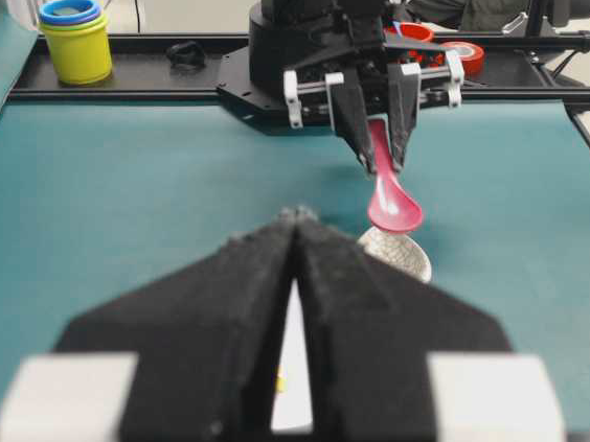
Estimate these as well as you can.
<question>Estimate depth: the surface at x=561, y=190. Measure in millimetres. Tell me briefly.</question>
<answer>628 millimeters from the camera.</answer>
<question>Estimate depth: the small speckled beige egg-shaped dish at x=398, y=251. Measure in millimetres. Tell me briefly.</question>
<answer>514 millimeters from the camera.</answer>
<question>Estimate depth: the surface at x=371, y=122. Measure in millimetres. Tell me briefly.</question>
<answer>510 millimeters from the camera.</answer>
<question>Estimate depth: the surface at x=460, y=182. Measure in millimetres. Tell me briefly.</question>
<answer>640 millimeters from the camera.</answer>
<question>Estimate depth: the surface at x=552, y=77. Measure in millimetres. Tell me briefly.</question>
<answer>844 millimeters from the camera.</answer>
<question>Estimate depth: the surface at x=546, y=92. Measure in millimetres. Tell me briefly.</question>
<answer>768 millimeters from the camera.</answer>
